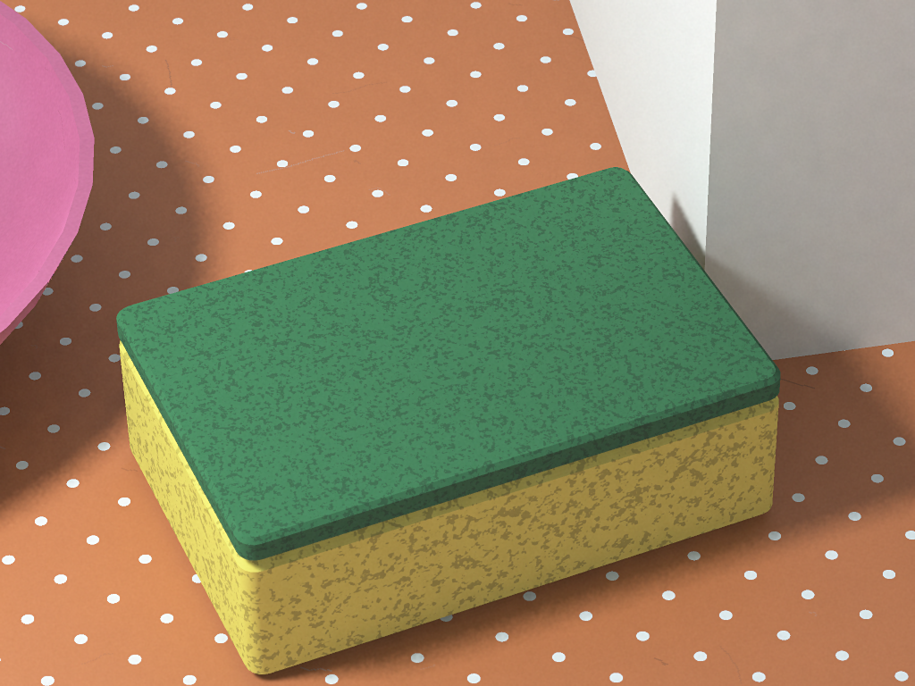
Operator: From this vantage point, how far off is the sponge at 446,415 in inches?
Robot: 25.6
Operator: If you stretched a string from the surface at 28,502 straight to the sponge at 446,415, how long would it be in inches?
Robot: 3.7
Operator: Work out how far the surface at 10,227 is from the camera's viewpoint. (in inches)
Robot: 28.6
